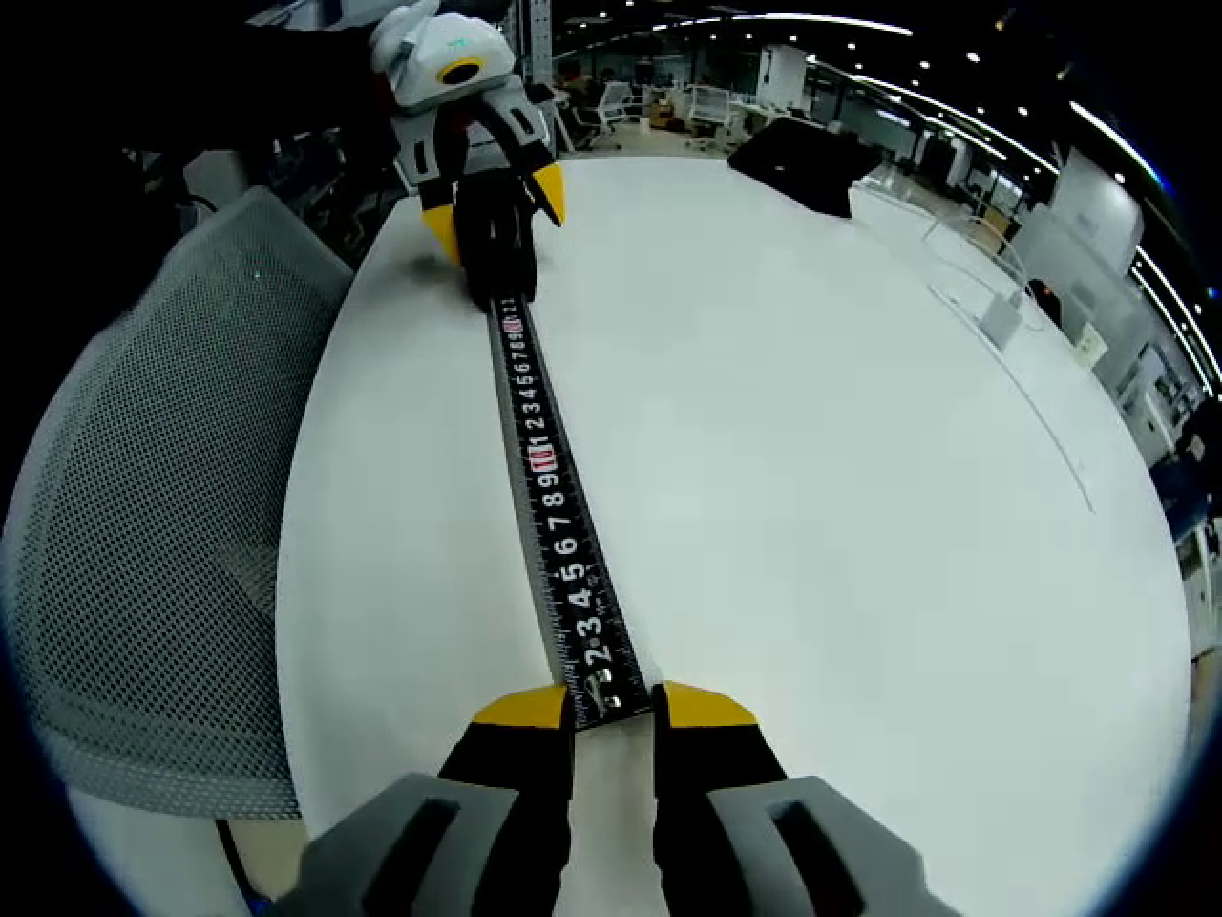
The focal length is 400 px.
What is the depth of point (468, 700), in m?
0.12
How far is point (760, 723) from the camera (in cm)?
12.1
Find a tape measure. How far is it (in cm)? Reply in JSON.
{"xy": [592, 658], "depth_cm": 11.8}
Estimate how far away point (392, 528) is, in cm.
15.7
